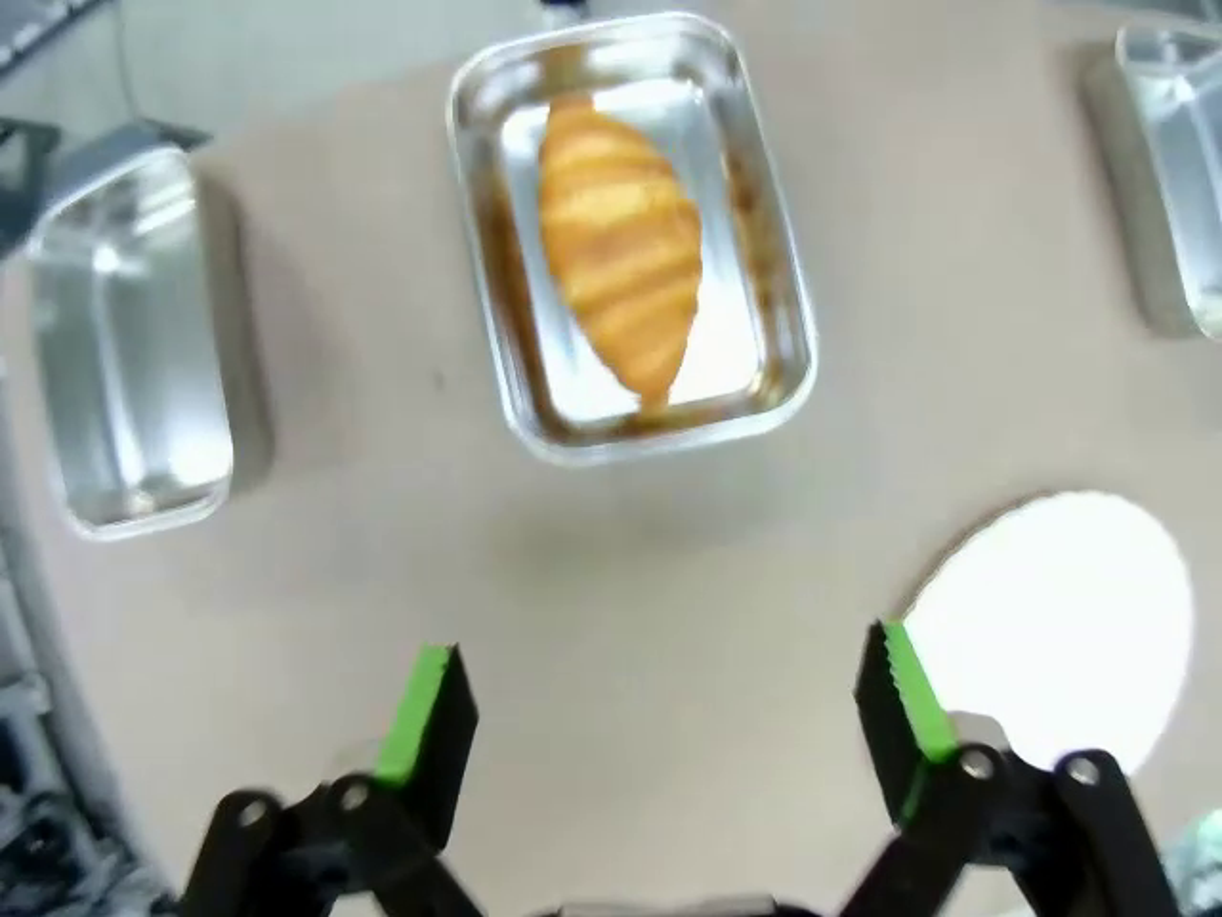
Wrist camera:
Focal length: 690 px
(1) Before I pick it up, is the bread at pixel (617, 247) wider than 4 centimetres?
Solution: yes
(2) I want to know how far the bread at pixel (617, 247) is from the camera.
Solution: The camera is 27.5 centimetres from the bread at pixel (617, 247).
